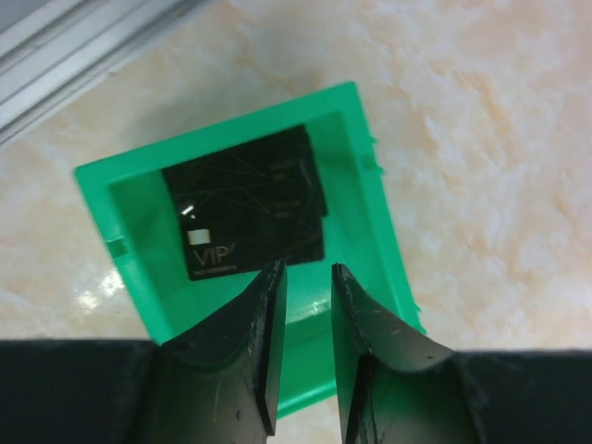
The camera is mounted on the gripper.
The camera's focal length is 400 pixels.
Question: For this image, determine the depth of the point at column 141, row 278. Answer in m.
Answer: 0.166 metres

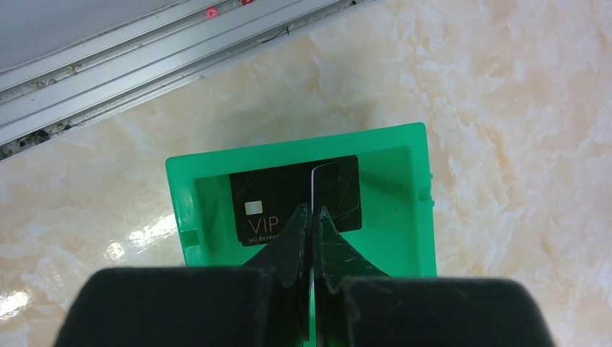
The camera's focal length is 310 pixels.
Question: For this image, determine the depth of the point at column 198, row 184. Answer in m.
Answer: 0.134 metres

